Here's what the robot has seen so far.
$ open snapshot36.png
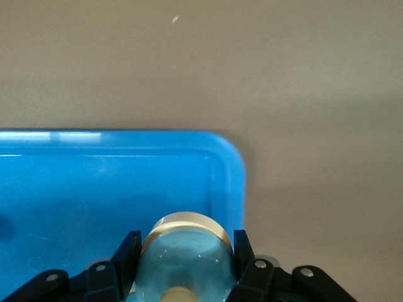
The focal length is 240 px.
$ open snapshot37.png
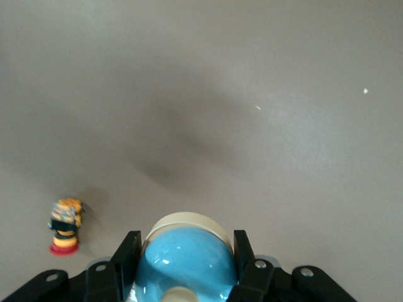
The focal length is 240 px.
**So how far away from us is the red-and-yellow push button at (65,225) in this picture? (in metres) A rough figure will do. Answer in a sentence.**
Relative to the camera, the red-and-yellow push button at (65,225) sits at a depth of 0.34 m.

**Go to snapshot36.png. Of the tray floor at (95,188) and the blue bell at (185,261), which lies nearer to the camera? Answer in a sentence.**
Looking at the tray floor at (95,188) and the blue bell at (185,261), the camera sits closer to the blue bell.

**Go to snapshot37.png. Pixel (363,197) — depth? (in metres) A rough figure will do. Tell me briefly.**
The range from the camera to pixel (363,197) is 0.31 m.

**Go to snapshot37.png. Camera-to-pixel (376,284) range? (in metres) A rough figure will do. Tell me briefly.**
Pixel (376,284) has a depth from the camera of 0.33 m.

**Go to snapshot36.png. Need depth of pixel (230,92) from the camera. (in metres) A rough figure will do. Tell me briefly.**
The range from the camera to pixel (230,92) is 0.22 m.

